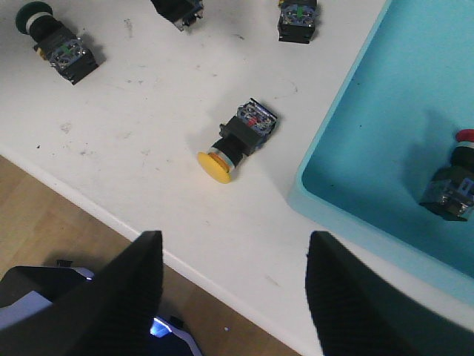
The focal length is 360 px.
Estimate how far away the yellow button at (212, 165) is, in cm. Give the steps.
Physical span ≈ 3.7 cm
Endpoints: (198, 155), (230, 179)
Span in the image = √((230 - 198)² + (179 - 155)²) = 40 px
Depth = focal length · physical span / span in the image = 360 · 3.7 / 40 = 33.3 cm
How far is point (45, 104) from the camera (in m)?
0.362
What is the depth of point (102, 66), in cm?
37.6
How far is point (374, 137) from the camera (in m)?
0.358
